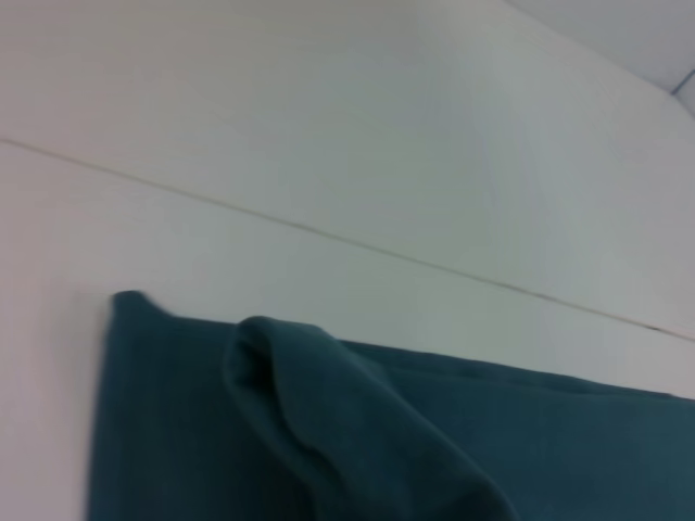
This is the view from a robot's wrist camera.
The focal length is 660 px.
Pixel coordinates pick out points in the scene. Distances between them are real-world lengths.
Operator: Pixel x=218, y=433 from pixel x=465, y=442, distance?
Robot: approx. 11.9 cm
Operator: Checking: how far is pixel x=685, y=303 from my camera right now?
Robot: approx. 55.0 cm
Operator: Which is closest to the camera between pixel x=342, y=109 and pixel x=465, y=442?
Robot: pixel x=465, y=442
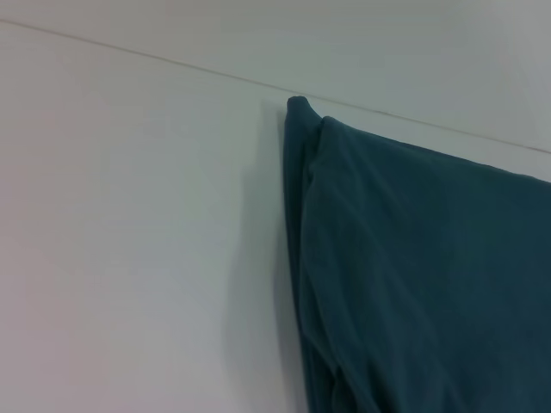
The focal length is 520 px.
Operator: Pixel x=152, y=130 from pixel x=91, y=172, distance?
Robot: approx. 4.8 cm
Operator: Checking: how far is pixel x=196, y=105 from my camera right now?
Robot: approx. 31.6 cm
Operator: Which is closest to the camera between pixel x=468, y=228 and pixel x=278, y=397?
Robot: pixel x=278, y=397
